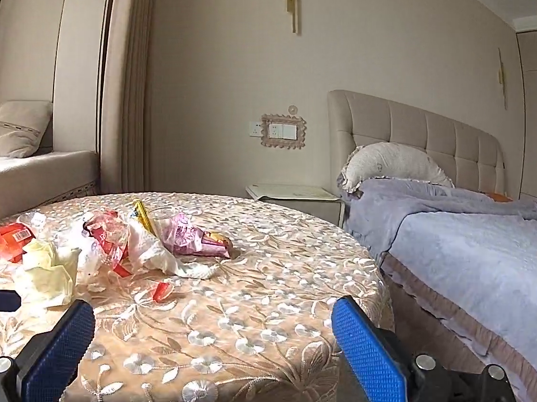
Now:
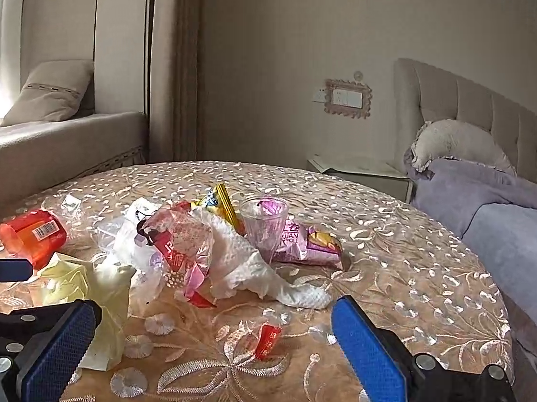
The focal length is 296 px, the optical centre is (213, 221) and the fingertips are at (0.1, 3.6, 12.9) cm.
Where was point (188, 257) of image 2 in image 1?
[115, 244]
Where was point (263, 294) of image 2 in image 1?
[164, 269]
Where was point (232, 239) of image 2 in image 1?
[142, 233]
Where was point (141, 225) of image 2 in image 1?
[85, 224]
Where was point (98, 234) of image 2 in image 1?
[57, 240]
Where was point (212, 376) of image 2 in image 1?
[125, 309]
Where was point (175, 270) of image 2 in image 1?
[107, 253]
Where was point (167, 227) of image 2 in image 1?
[101, 225]
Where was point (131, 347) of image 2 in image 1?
[78, 297]
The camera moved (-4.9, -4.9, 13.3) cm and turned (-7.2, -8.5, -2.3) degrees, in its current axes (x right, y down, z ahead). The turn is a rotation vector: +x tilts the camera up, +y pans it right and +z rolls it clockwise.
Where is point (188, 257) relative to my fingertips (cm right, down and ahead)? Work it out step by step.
Same point in image 1: (115, 244)
Lens distortion: small
Corrected for the turn = (115, 244) rotated by (7.2, 8.5, 2.3) degrees = (162, 204)
Disparity in y = 204 - 257 = -53 px
Pixels from centre = 204 - 221 = -17 px
Depth = (focal length * move down - pixels from centre * move ahead) / disparity = (296 * (-4.9) - (-17) * 13.3) / (-53) = (-1450.4 - (-226.1)) / (-53) = -1224.3 / (-53) = 23.1 cm
Right of the camera = (x - centre x) * depth / focal length = (188 - 213) * 23.1 / 296 = -2.0 cm
Down from the camera = (y - centre y) * depth / focal length = (257 - 221) * 23.1 / 296 = 2.8 cm
From the fingertips = (right, down, depth) - fingertips = (-2.0, 2.8, 23.1) - (0.1, 3.6, 12.9) = (-2.1, -0.8, 10.2) cm
Would the fingertips close on that exact spot? no
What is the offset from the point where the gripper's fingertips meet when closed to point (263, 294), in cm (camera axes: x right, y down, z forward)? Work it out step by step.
Same point in image 1: (164, 269)
Lens distortion: small
Corrected for the turn = (164, 269) rotated by (7.2, 8.5, 2.3) degrees = (208, 230)
Disparity in y = 230 - 294 = -64 px
Pixels from centre = 230 - 221 = 9 px
Depth = (focal length * move down - pixels from centre * move ahead) / disparity = (296 * (-4.9) - 9 * 13.3) / (-64) = (-1450.4 - 119.7) / (-64) = -1570.1 / (-64) = 24.5 cm
Right of the camera ~ 4.3 cm
Down from the camera ~ 6.3 cm
From the fingertips = (right, down, depth) - fingertips = (4.3, 6.3, 24.5) - (0.1, 3.6, 12.9) = (4.2, 2.7, 11.6) cm
Would the fingertips close on that exact spot? no
